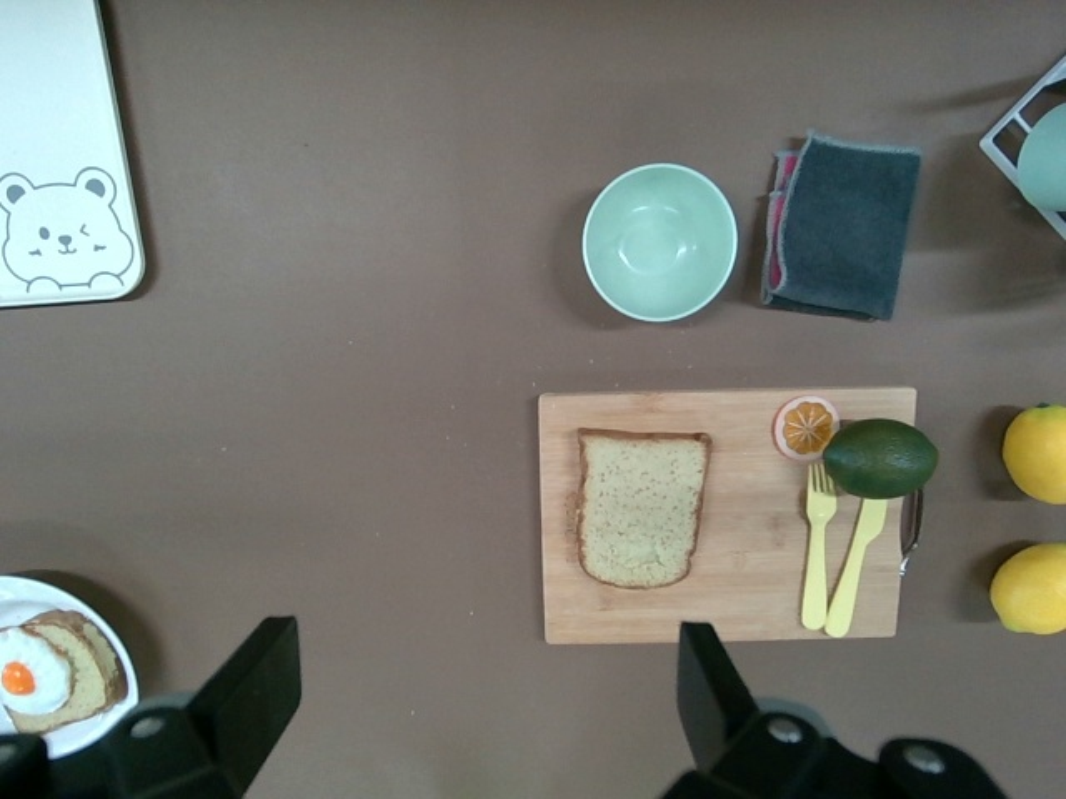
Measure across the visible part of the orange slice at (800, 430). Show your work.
True size ~ 5.7 cm
Opposite edges: (785, 453), (823, 398)
Size in pixels = sqrt((823 - 785)**2 + (453 - 398)**2) = 67 px
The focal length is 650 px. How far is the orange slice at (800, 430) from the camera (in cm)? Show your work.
Depth = focal length * true size / size in pixels = 650 * 5.7 / 67 = 55.3 cm
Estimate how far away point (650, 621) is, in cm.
60.4
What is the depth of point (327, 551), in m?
0.610
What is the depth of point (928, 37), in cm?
51.6
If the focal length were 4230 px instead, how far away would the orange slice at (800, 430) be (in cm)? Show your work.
Depth = focal length * true size / size in pixels = 4230 * 5.7 / 67 = 359.9 cm
